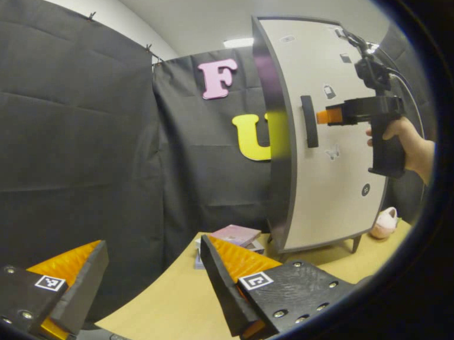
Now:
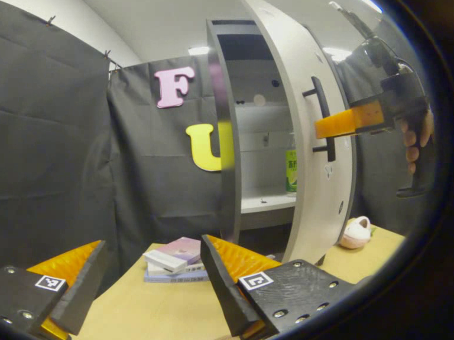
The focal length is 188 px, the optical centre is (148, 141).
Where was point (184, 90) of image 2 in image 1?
[228, 81]
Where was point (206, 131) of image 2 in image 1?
[252, 121]
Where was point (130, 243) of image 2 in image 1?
[175, 232]
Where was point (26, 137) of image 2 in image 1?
[80, 127]
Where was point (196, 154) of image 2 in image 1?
[243, 144]
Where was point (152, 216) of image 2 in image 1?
[200, 205]
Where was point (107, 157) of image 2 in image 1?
[156, 147]
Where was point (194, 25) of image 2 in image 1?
[229, 19]
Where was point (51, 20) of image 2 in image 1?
[91, 16]
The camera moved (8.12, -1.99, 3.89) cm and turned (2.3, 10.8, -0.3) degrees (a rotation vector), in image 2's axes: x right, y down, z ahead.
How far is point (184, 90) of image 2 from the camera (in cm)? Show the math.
Same point in image 1: (228, 81)
Lens distortion: too large to triangulate
Depth by eye ≈ 124.6 cm
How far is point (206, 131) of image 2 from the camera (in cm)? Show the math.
Same point in image 1: (252, 121)
Lens distortion: too large to triangulate
Depth by eye ≈ 108.7 cm
